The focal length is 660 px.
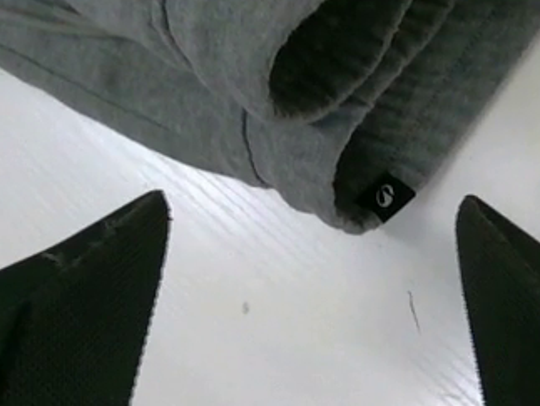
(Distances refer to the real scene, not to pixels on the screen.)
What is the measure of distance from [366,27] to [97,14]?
0.09m

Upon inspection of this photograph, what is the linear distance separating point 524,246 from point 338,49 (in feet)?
0.38

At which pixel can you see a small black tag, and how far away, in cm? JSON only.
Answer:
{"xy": [376, 201], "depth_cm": 24.2}

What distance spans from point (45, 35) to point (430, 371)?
0.701ft

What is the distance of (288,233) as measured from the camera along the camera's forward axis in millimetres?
275

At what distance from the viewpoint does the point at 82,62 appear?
28.2 cm

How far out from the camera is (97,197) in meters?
0.30

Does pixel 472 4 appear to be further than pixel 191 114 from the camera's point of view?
No

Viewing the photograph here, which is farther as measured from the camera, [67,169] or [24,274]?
[67,169]

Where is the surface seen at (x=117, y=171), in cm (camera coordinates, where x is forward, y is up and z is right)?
(29.8, 1.5, -6.7)

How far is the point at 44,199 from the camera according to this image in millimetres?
316

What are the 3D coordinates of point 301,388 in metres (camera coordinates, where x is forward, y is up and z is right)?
(0.288, -0.078, 0.014)

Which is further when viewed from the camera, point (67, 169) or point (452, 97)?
point (67, 169)

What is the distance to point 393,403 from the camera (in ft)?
0.90

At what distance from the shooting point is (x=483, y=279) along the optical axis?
119 millimetres

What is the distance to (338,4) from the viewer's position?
20.6 cm

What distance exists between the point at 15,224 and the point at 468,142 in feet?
0.70

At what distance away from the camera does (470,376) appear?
26.0cm
